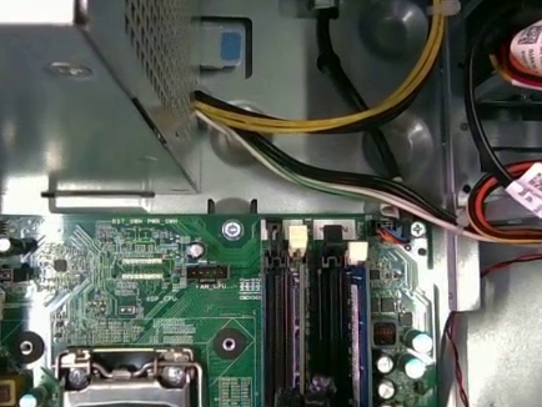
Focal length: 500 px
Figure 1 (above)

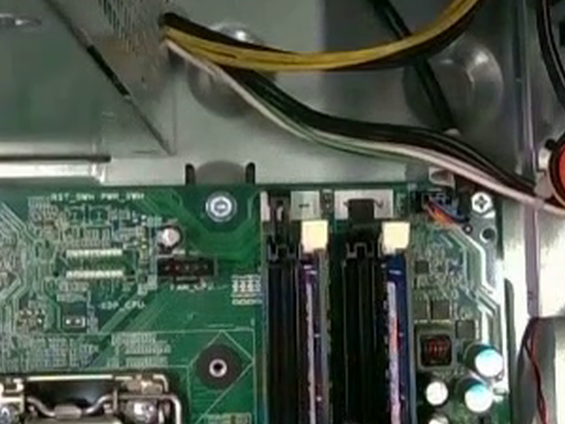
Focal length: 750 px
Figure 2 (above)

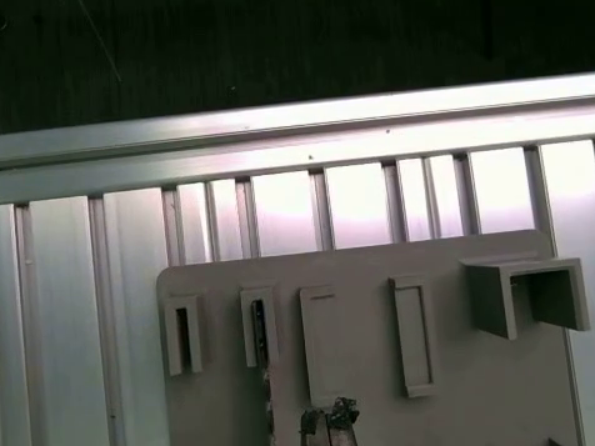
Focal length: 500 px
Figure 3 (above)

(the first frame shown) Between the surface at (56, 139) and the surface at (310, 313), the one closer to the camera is the surface at (56, 139).
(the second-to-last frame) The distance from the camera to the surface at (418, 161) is 20.9 centimeters.
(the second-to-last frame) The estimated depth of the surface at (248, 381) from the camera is 20.7 centimeters.
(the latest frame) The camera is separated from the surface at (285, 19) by 108.3 centimeters.
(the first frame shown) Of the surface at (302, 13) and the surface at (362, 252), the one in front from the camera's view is the surface at (362, 252).
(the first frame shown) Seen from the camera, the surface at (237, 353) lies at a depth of 18.6 centimeters.
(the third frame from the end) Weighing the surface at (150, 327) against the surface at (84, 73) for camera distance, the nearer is the surface at (84, 73).
